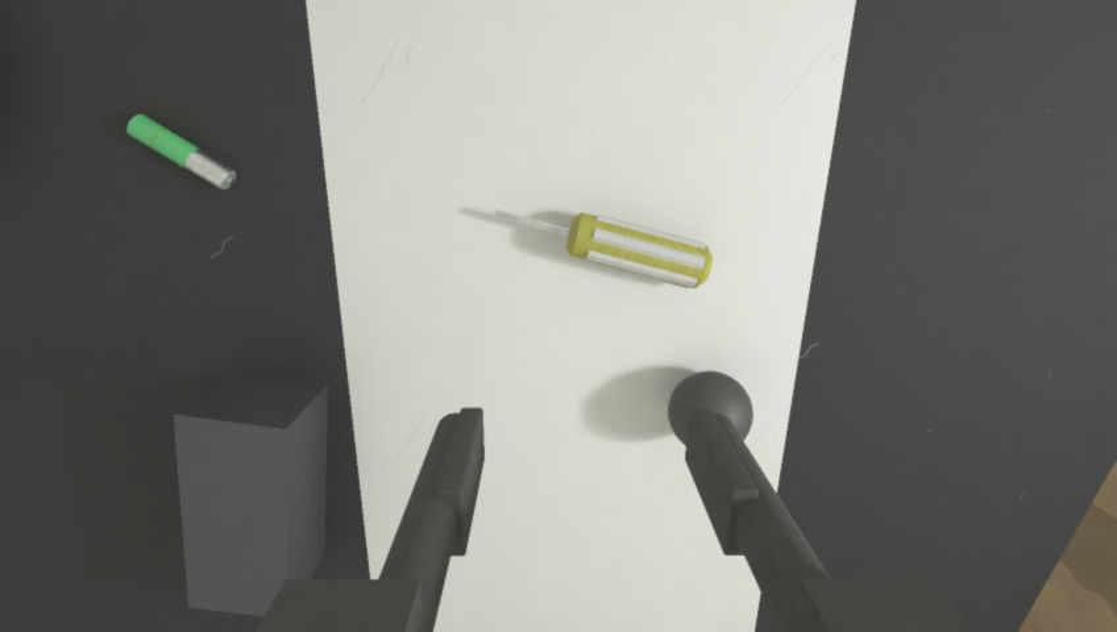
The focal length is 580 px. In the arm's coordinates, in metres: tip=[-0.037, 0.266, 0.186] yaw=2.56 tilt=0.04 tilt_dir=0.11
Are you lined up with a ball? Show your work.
Ball: pixel (713, 396)
Going straight down, the gripper lands at: (577, 293)
Gap right in the picture ~ 0.061 m
Gap up in the picture ~ -0.039 m
Picture right, in the arm's axes = (cos(yaw), sin(yaw)) = (cos(2.56), sin(2.56)) = (-0.836, 0.549)
Picture up, in the arm's axes = (-sin(yaw), cos(yaw)) = (-0.549, -0.836)
Move = gap right * picture right + gap up * picture up = 0.061 * (-0.836, 0.549) + (-0.039) * (-0.549, -0.836) = (-0.030, 0.066) m
Target = tip + move = (-0.037, 0.266) + (-0.030, 0.066) = (-0.067, 0.332) m
Length of the move = sqrt((-0.030)**2 + 0.066**2) = 0.072 m
Lined up (within 0.02 m)? 0.072 >= 0.02, so no
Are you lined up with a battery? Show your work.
Battery: pixel (181, 152)
Going straight down, the gripper lands at: (577, 293)
Gap right in the picture ~ -0.174 m
Gap up in the picture ~ 0.065 m
Picture right, in the arm's axes = (cos(yaw), sin(yaw)) = (cos(2.56), sin(2.56)) = (-0.836, 0.549)
Picture up, in the arm's axes = (-sin(yaw), cos(yaw)) = (-0.549, -0.836)
Move = gap right * picture right + gap up * picture up = -0.174 * (-0.836, 0.549) + 0.065 * (-0.549, -0.836) = (0.110, -0.150) m
Target = tip + move = (-0.037, 0.266) + (0.110, -0.150) = (0.073, 0.116) m
Length of the move = sqrt(0.110**2 + (-0.150)**2) = 0.186 m
Lined up (within 0.02 m)? 0.186 >= 0.02, so no
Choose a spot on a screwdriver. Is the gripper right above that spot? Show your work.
Screwdriver: pixel (630, 248)
Going straight down, the gripper lands at: (577, 293)
Gap right in the picture ~ 0.022 m
Gap up in the picture ~ 0.027 m
Picture right, in the arm's axes = (cos(yaw), sin(yaw)) = (cos(2.56), sin(2.56)) = (-0.836, 0.549)
Picture up, in the arm's axes = (-sin(yaw), cos(yaw)) = (-0.549, -0.836)
Move = gap right * picture right + gap up * picture up = 0.022 * (-0.836, 0.549) + 0.027 * (-0.549, -0.836) = (-0.033, -0.010) m
Target = tip + move = (-0.037, 0.266) + (-0.033, -0.010) = (-0.070, 0.256) m
Length of the move = sqrt((-0.033)**2 + (-0.010)**2) = 0.034 m
Lined up (within 0.02 m)? 0.034 >= 0.02, so no
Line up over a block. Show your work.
Block: pixel (252, 489)
Going straight down, the gripper lands at: (577, 293)
Gap right in the picture ~ -0.148 m
Gap up in the picture ~ -0.081 m
Picture right, in the arm's axes = (cos(yaw), sin(yaw)) = (cos(2.56), sin(2.56)) = (-0.836, 0.549)
Picture up, in the arm's axes = (-sin(yaw), cos(yaw)) = (-0.549, -0.836)
Move = gap right * picture right + gap up * picture up = -0.148 * (-0.836, 0.549) + (-0.081) * (-0.549, -0.836) = (0.168, -0.014) m
Target = tip + move = (-0.037, 0.266) + (0.168, -0.014) = (0.131, 0.252) m
Length of the move = sqrt(0.168**2 + (-0.014)**2) = 0.169 m
Lined up before the move (within 0.02 m)? 0.169 >= 0.02, so no
